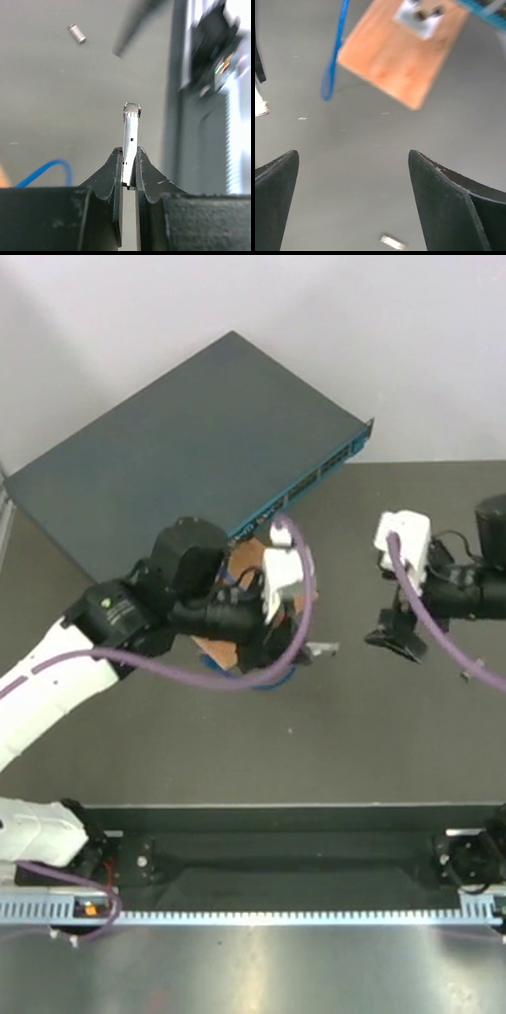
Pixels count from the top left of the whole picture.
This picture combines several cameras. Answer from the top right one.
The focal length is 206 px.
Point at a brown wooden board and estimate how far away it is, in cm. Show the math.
Location: (400, 52)
Edge pixels: (362, 16), (443, 61)
Size in the image = √((443 - 362)² + (61 - 16)²) = 93 px
True size ≈ 22.7 cm
Distance = focal length × true size / size in the image = 206 × 22.7 / 93 = 50.3 cm
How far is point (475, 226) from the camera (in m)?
0.07
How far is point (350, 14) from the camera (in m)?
0.49
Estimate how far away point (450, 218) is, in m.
0.08
